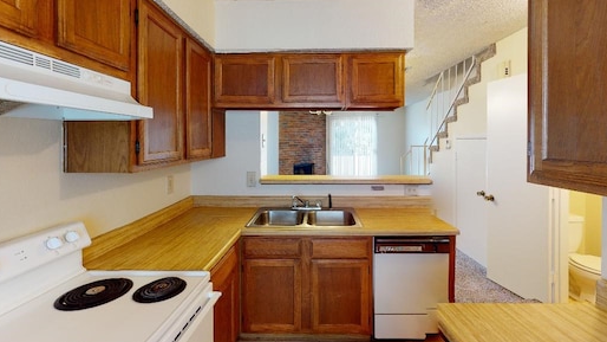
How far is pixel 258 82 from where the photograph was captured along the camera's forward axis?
281 centimetres

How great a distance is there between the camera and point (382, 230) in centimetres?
244

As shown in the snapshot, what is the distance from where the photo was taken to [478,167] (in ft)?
12.9

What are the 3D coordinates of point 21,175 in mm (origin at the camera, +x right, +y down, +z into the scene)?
(-1041, 19, 1417)

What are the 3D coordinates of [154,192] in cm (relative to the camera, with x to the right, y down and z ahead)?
(-99, 14, 250)

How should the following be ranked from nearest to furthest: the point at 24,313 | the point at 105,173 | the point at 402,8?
the point at 24,313
the point at 105,173
the point at 402,8

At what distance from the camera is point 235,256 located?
2.38 m

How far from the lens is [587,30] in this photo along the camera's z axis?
87cm

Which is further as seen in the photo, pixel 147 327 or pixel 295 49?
pixel 295 49

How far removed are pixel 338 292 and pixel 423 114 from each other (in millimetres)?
5291

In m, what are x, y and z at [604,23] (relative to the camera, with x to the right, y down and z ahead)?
(0.66, -0.32, 0.82)

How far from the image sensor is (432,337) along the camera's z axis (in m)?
2.52

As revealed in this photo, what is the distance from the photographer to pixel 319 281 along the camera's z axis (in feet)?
8.16

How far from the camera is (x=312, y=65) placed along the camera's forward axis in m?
2.78

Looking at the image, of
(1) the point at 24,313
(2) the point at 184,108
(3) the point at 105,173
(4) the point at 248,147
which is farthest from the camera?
(4) the point at 248,147

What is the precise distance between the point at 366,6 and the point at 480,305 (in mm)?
2236

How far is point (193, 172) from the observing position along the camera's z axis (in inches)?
128

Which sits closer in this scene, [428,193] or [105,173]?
[105,173]

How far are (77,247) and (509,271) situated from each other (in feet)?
10.7

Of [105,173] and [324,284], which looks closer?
[105,173]

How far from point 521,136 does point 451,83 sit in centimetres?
226

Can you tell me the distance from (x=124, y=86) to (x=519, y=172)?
9.73ft

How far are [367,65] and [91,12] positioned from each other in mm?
1852
